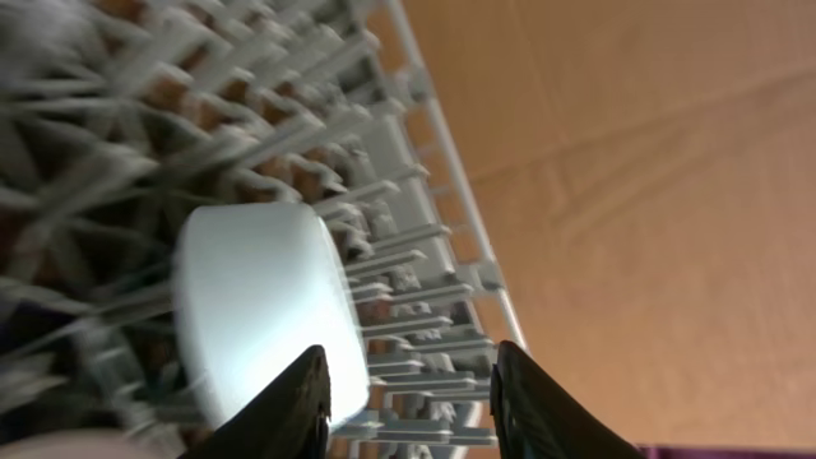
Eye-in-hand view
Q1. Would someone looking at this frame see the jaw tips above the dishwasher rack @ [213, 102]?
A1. No.

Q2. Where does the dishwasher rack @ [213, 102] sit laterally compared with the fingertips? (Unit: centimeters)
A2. Just about 12.2 cm to the left.

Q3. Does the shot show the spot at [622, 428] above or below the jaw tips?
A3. In the shot, the spot at [622, 428] is below the jaw tips.

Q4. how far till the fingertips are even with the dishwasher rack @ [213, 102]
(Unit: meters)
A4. Something like 0.198 m.

